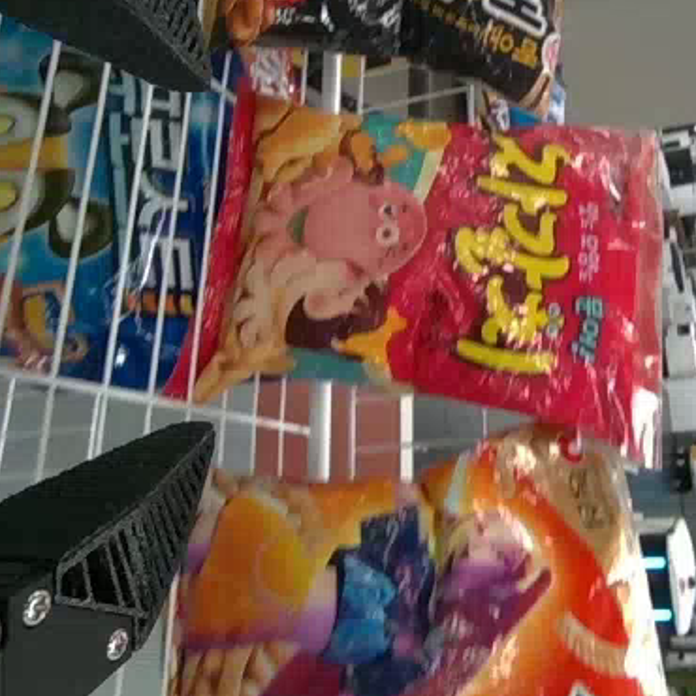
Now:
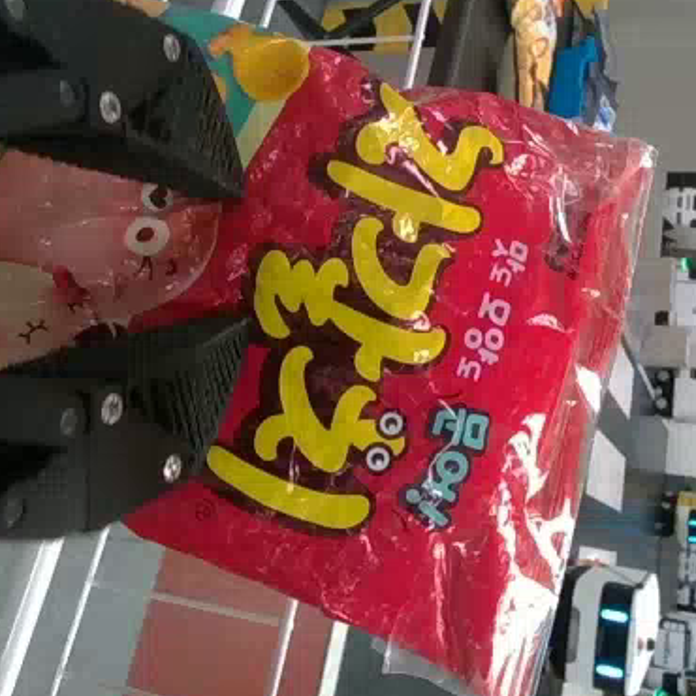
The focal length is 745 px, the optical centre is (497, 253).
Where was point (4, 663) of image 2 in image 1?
[320, 442]
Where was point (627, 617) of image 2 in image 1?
[665, 561]
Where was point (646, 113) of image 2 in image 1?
[591, 89]
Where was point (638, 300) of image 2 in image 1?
hidden
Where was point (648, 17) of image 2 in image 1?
[576, 3]
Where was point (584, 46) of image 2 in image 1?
hidden
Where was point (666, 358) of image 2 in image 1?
hidden
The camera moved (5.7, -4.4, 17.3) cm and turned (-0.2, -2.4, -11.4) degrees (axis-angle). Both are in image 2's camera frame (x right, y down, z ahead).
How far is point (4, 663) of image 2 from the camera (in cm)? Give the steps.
In image 1: (320, 442)
Lens distortion: small
Corrected for the turn = (320, 442) rotated by (0.2, 2.4, 11.4) degrees = (319, 402)
Disparity in x = 319 - 4 = 315 px
Pixels from centre = 319 - 497 = -178 px
Depth = (focal length * move right - pixels from centre * move ahead) / disparity = (745 * 5.7 - (-178) * 17.3) / 315 = (4246.5 - (-3079.4)) / 315 = 7325.9 / 315 = 23.3 cm
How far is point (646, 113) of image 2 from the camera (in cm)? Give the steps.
In image 1: (591, 89)
Lens distortion: small
Corrected for the turn = (591, 89) rotated by (0.2, 2.4, 11.4) degrees = (654, 110)
Disparity in x = 654 - 646 = 8 px, too small to triangulate
Depth: about 200.0 cm
